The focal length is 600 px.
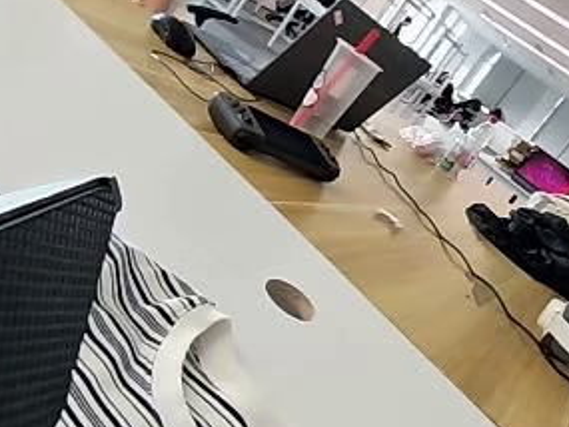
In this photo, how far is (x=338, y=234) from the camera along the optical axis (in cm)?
70.7

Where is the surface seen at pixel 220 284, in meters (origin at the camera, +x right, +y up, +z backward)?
(-0.046, -0.051, -0.464)

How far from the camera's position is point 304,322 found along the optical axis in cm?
48.9

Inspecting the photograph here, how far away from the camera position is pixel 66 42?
0.733 meters

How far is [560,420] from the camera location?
636 millimetres

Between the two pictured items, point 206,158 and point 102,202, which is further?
point 206,158

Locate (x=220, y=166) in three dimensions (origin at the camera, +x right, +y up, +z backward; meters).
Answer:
(-0.068, 0.052, -0.668)

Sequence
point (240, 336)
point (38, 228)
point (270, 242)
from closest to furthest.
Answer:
point (38, 228) < point (240, 336) < point (270, 242)

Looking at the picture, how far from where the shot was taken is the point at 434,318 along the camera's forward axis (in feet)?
2.201

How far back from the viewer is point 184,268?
1.497 feet

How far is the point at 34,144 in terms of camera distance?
0.491 m

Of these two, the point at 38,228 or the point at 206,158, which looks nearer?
the point at 38,228

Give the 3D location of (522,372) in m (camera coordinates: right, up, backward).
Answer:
(0.275, -0.184, -0.693)

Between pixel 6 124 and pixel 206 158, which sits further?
pixel 206 158

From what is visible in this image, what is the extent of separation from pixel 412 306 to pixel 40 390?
0.603m

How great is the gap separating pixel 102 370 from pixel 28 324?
10.14 inches

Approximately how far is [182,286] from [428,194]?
0.857m

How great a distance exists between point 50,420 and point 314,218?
62.2cm

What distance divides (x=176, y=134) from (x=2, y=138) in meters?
0.227

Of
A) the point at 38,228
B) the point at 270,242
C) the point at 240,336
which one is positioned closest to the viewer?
the point at 38,228

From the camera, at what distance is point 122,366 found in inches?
13.12

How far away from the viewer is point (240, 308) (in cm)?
45.4

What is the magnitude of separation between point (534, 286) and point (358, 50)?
0.532 meters
